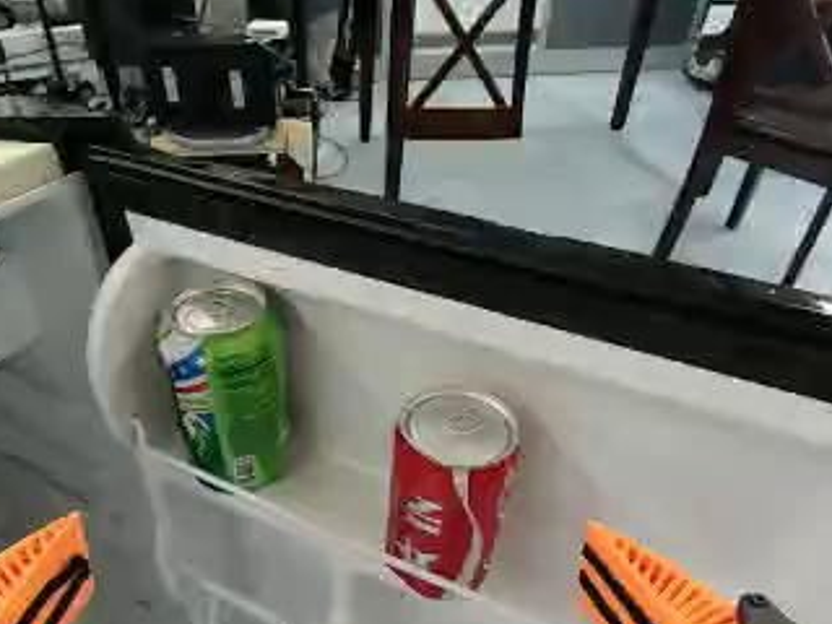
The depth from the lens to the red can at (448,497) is 27.1 centimetres.
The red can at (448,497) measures 5.1 centimetres across.
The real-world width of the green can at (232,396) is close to 6.0 centimetres.
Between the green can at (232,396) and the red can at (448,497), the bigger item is the green can.
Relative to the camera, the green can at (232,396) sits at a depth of 32.3 centimetres.
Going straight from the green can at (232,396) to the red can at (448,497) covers 12.4 centimetres.
